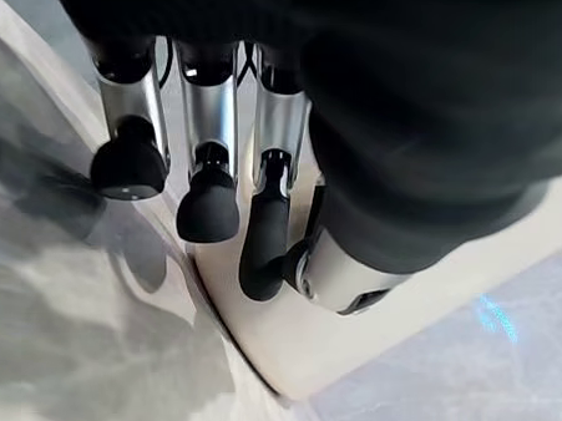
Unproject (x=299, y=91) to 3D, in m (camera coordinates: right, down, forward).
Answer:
(0.006, -0.036, 0.126)

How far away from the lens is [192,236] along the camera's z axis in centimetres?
13.2

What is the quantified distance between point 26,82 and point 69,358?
104mm

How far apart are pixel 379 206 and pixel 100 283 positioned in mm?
59

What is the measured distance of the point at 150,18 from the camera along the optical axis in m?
0.07

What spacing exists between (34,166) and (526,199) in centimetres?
10.1

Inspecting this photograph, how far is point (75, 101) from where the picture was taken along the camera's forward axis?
0.563ft

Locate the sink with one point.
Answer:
(421,294)

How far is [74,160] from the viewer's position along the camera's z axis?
4.80 inches

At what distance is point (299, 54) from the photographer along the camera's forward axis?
0.06 m

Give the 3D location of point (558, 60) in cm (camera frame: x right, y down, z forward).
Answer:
(3.1, -1.7, 4.7)

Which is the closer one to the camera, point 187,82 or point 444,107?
point 444,107

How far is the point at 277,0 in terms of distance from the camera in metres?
0.06

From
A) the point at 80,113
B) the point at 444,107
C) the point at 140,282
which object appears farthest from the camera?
the point at 80,113

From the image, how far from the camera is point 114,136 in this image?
12.1cm

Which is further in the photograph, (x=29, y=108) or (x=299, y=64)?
(x=29, y=108)

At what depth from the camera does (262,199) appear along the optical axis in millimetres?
141

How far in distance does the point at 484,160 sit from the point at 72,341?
68mm
